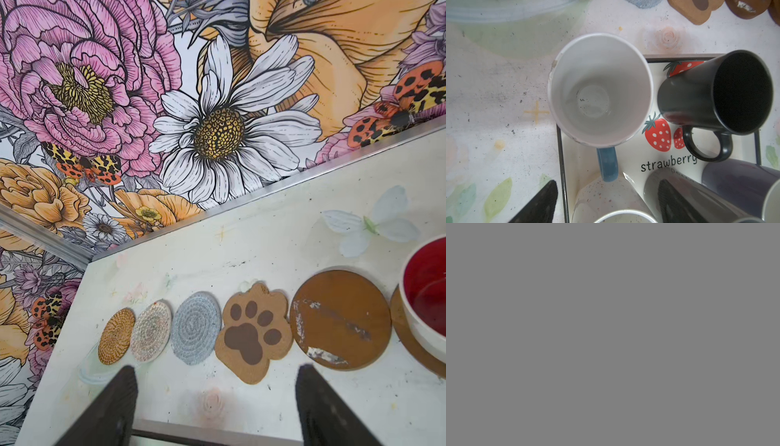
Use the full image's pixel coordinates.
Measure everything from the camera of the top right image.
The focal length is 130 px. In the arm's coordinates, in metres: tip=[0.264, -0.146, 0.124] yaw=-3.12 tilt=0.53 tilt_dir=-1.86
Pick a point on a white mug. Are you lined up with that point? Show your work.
White mug: pixel (609, 203)
Going straight down, the gripper lands at: (602, 174)
Gap right in the image: about 0.006 m
Gap up in the image: about -0.026 m
Image right, in the arm's axes = (cos(yaw), sin(yaw)) = (cos(-3.12), sin(-3.12)) = (-1.000, -0.022)
Image up, in the arm's axes = (-sin(yaw), cos(yaw)) = (0.022, -1.000)
Move = gap right * image right + gap up * image up = 0.006 * (-1.000, -0.022) + (-0.026) * (0.022, -1.000) = (-0.007, 0.026) m
Target = tip + move = (0.264, -0.146) + (-0.007, 0.026) = (0.257, -0.120) m
Length of the move = sqrt((-0.007)^2 + 0.026^2) = 0.027 m
Lined up (within 0.02 m)? 0.027 >= 0.02, so no
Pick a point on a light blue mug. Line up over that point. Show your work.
Light blue mug: pixel (600, 89)
Going straight down, the gripper lands at: (602, 174)
Gap right in the image: about 0.008 m
Gap up in the image: about 0.088 m
Image right, in the arm's axes = (cos(yaw), sin(yaw)) = (cos(-3.12), sin(-3.12)) = (-1.000, -0.022)
Image up, in the arm's axes = (-sin(yaw), cos(yaw)) = (0.022, -1.000)
Move = gap right * image right + gap up * image up = 0.008 * (-1.000, -0.022) + 0.088 * (0.022, -1.000) = (-0.006, -0.088) m
Target = tip + move = (0.264, -0.146) + (-0.006, -0.088) = (0.258, -0.234) m
Length of the move = sqrt((-0.006)^2 + (-0.088)^2) = 0.088 m
Lined up before moving (within 0.02 m)? 0.088 >= 0.02, so no
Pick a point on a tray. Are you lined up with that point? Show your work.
Tray: pixel (562, 162)
Going straight down, the gripper lands at: (602, 174)
Gap right in the image: about -0.047 m
Gap up in the image: about -0.012 m (measured parallel to the ground, though from here the point appears above the landing spot)
Image right, in the arm's axes = (cos(yaw), sin(yaw)) = (cos(-3.12), sin(-3.12)) = (-1.000, -0.022)
Image up, in the arm's axes = (-sin(yaw), cos(yaw)) = (0.022, -1.000)
Move = gap right * image right + gap up * image up = -0.047 * (-1.000, -0.022) + (-0.012) * (0.022, -1.000) = (0.047, 0.013) m
Target = tip + move = (0.264, -0.146) + (0.047, 0.013) = (0.311, -0.133) m
Length of the move = sqrt(0.047^2 + 0.013^2) = 0.049 m
Lined up (within 0.02 m)? 0.049 >= 0.02, so no
